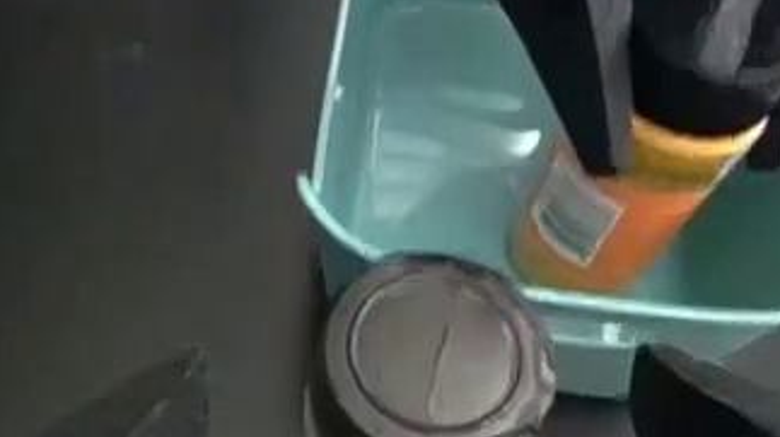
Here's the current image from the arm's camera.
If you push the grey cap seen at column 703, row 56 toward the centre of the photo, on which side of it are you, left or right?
Right
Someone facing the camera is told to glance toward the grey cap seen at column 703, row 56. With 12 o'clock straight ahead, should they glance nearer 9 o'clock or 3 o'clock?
9 o'clock
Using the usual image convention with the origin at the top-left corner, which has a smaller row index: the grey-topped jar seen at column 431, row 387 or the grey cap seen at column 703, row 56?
The grey cap
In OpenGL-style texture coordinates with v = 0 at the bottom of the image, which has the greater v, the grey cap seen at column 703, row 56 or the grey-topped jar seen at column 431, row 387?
The grey cap
